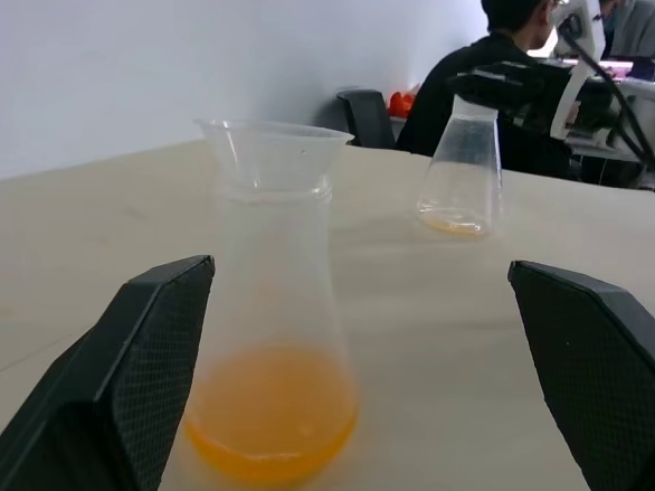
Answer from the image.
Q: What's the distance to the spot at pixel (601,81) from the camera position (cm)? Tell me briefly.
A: 33.0 centimetres from the camera.
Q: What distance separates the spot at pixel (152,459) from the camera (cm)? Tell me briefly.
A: Maybe 6.8 centimetres.
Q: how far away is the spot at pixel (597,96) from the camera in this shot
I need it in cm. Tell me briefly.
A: The camera is 33.3 centimetres from the spot at pixel (597,96).
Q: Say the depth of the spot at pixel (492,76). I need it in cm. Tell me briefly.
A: Estimated at 37.9 centimetres.
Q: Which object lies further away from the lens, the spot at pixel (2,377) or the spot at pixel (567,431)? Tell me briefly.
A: The spot at pixel (2,377).
